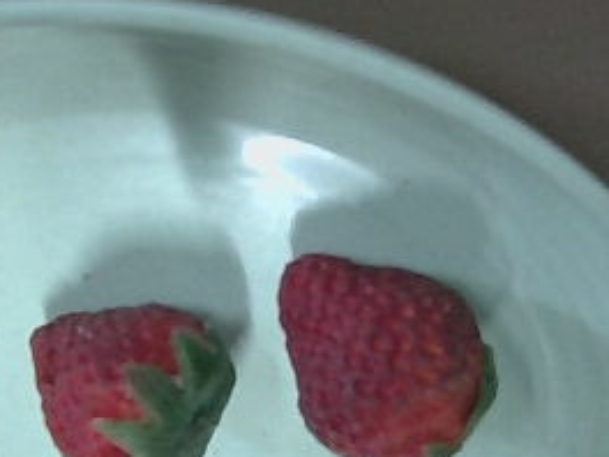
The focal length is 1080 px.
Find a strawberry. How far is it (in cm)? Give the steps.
Position in the image: (139, 377)
Opposite edges: (44, 417), (234, 379)
Apparent size = √((234 − 44)² + (417 − 379)²) = 194 px
Physical size ≈ 3.2 cm
Depth = focal length × physical size ÷ apparent size = 1080 × 3.2 ÷ 194 = 17.8 cm
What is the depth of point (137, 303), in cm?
18.6
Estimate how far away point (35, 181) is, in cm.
16.9
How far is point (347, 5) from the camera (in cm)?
15.4
